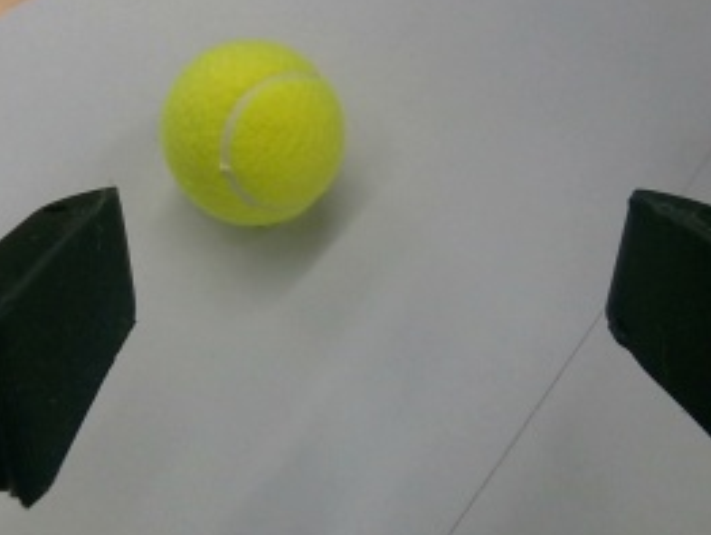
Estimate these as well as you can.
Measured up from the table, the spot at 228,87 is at 6.3cm.
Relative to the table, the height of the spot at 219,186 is 4.1cm.
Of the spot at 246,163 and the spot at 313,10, the spot at 313,10 is lower.
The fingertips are 11.4cm off the table.
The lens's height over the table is 20.8cm.
